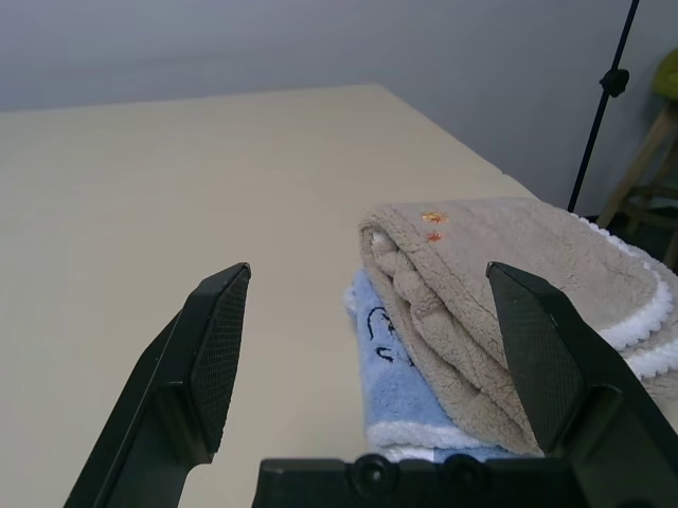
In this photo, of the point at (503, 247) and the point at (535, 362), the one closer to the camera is the point at (535, 362).
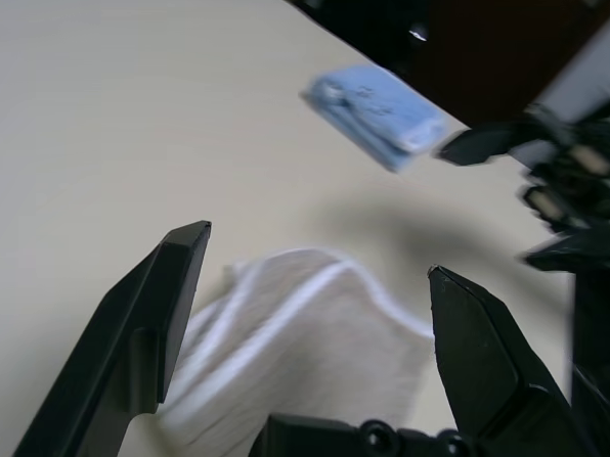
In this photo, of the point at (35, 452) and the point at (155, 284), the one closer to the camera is the point at (35, 452).
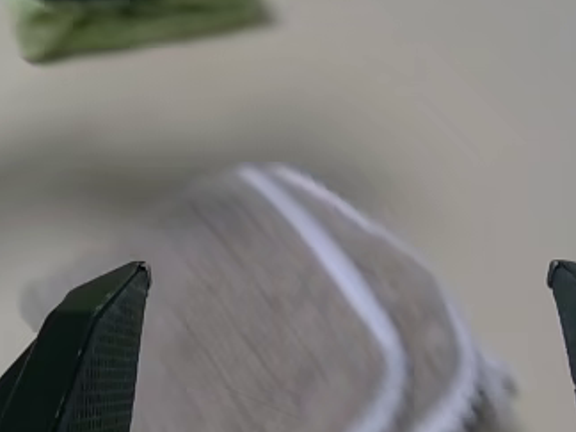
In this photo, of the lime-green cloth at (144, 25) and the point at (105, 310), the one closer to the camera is the point at (105, 310).
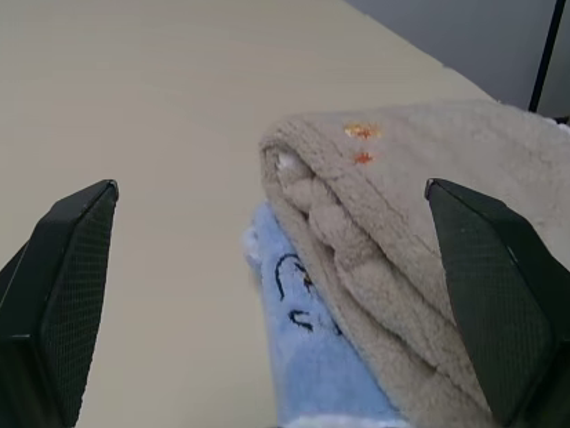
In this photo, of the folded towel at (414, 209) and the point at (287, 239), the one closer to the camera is the folded towel at (414, 209).
